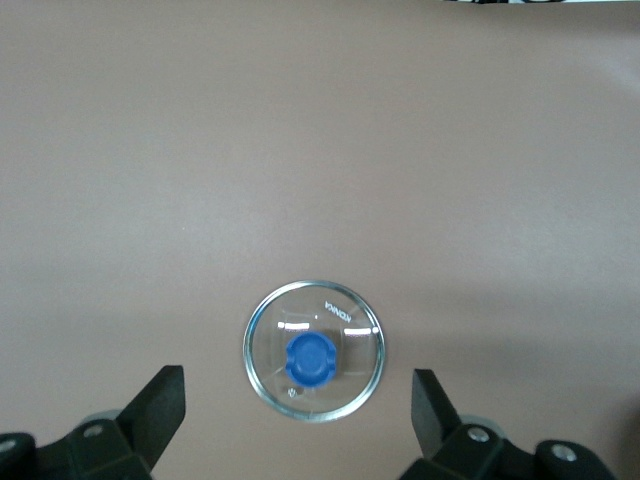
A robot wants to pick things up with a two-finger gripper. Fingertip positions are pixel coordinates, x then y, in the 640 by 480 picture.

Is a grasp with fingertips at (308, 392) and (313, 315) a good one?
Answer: Yes

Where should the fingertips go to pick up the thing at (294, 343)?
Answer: [[281, 353], [344, 354]]

